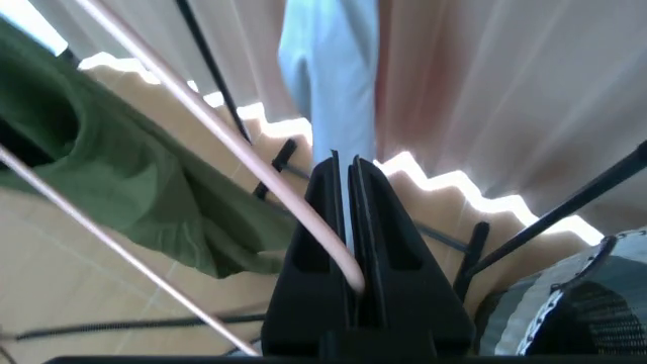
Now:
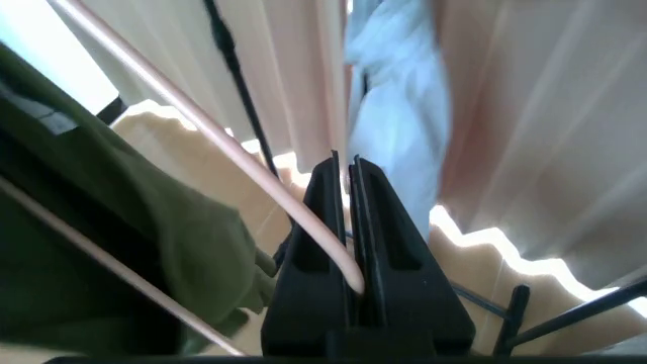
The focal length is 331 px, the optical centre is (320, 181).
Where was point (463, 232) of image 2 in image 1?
[428, 176]
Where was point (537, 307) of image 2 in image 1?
[495, 240]
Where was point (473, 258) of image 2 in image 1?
[438, 200]
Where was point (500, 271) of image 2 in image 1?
[463, 210]
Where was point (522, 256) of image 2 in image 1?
[483, 195]
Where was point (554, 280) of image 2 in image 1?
[512, 215]
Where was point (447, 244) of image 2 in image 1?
[413, 189]
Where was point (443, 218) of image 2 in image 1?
[409, 164]
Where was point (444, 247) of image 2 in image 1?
[410, 192]
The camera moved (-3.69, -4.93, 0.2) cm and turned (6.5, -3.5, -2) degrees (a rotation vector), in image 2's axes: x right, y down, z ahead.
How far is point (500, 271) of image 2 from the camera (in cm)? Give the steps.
In image 1: (463, 210)
Lens distortion: small
Corrected for the turn = (463, 210) rotated by (-6.5, 3.5, 2) degrees = (489, 255)
Shift in y = 255 - 271 = -16 px
Pixels from centre = 255 - 181 = 74 px
Depth = (focal length * move down - pixels from centre * move ahead) / shift = (331 * (-4.93) - 74 * 0.2) / (-16) = (-1631.83 - 14.8) / (-16) = -1646.63 / (-16) = 102.9 cm
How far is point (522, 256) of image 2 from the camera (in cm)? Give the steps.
In image 1: (483, 195)
Lens distortion: small
Corrected for the turn = (483, 195) rotated by (-6.5, 3.5, 2) degrees = (510, 240)
Shift in y = 240 - 256 = -16 px
Pixels from centre = 240 - 181 = 59 px
Depth = (focal length * move down - pixels from centre * move ahead) / shift = (331 * (-4.93) - 59 * 0.2) / (-16) = (-1631.83 - 11.8) / (-16) = -1643.63 / (-16) = 102.7 cm
